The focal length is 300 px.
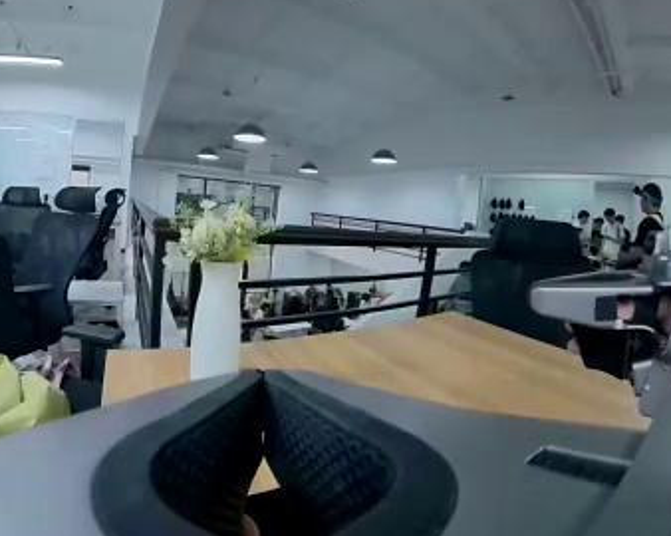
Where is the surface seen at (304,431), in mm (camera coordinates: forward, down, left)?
(90, 51, 8)

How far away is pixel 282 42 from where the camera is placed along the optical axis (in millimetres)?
3348

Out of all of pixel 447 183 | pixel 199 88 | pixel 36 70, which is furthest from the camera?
pixel 447 183

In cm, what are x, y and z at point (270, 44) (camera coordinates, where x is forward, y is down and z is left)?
(337.2, -305.9, 74.6)

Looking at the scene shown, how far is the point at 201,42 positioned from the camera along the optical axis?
3.152 metres

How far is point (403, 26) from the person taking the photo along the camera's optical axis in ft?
9.719

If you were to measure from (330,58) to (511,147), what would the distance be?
3.531 meters

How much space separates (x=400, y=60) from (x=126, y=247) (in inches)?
207.43

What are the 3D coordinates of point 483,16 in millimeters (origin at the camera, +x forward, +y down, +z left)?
(2582, -2602, -1785)

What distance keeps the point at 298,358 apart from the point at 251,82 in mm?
5096

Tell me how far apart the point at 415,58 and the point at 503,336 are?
4091mm

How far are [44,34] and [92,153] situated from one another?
2087 millimetres

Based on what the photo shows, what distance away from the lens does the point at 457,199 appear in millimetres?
6301

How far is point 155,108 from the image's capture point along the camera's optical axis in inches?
109.10

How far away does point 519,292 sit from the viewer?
1179mm

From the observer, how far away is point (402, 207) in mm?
6928

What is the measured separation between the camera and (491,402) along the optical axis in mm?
600

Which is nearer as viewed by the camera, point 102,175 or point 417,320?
point 417,320

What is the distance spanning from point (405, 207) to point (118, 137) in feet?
19.921

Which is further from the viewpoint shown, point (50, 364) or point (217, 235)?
point (50, 364)

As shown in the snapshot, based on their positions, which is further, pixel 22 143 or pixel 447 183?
pixel 447 183

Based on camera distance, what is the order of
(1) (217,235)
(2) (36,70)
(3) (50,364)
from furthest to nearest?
(2) (36,70) → (3) (50,364) → (1) (217,235)

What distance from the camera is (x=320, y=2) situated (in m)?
2.617
